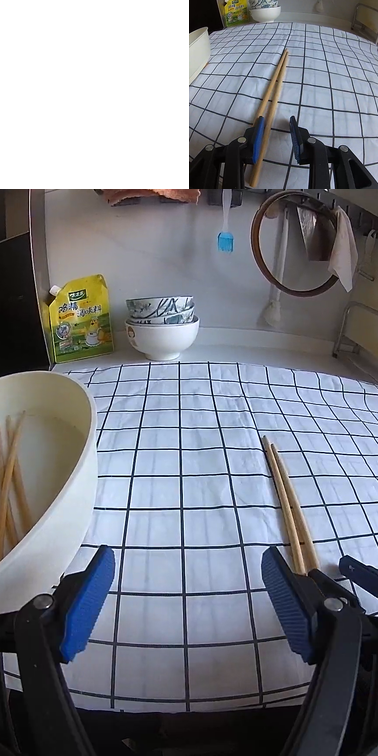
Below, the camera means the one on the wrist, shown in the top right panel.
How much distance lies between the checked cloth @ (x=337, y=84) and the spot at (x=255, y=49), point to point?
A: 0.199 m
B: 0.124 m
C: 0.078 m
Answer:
A
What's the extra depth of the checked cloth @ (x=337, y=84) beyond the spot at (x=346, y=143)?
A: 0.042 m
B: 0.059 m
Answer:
B
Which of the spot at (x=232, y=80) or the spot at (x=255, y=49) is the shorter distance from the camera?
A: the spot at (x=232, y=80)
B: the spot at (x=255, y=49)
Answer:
A
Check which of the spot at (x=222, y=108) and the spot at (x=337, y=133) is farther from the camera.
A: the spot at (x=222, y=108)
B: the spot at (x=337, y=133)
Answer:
A
